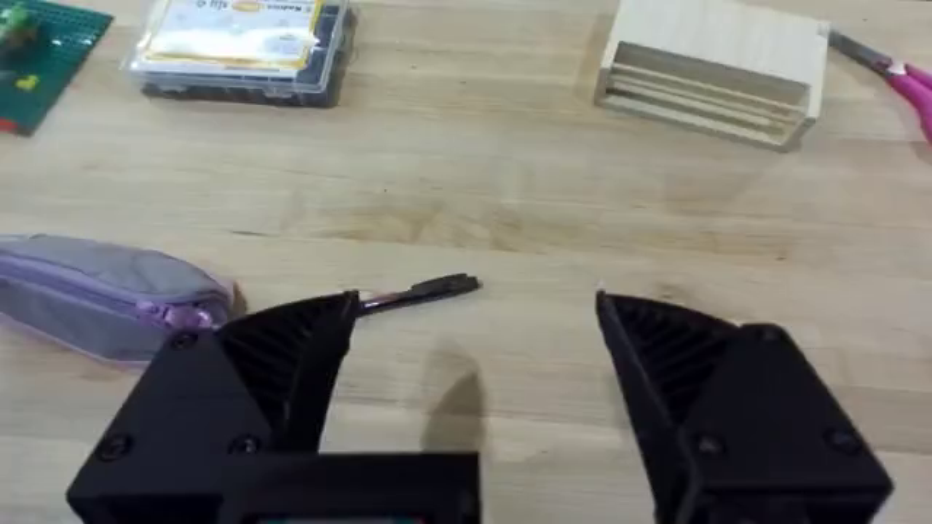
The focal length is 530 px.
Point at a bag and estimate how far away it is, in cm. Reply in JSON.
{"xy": [105, 296], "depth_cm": 36.6}
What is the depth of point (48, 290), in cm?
37.5
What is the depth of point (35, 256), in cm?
36.4
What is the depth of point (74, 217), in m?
0.48
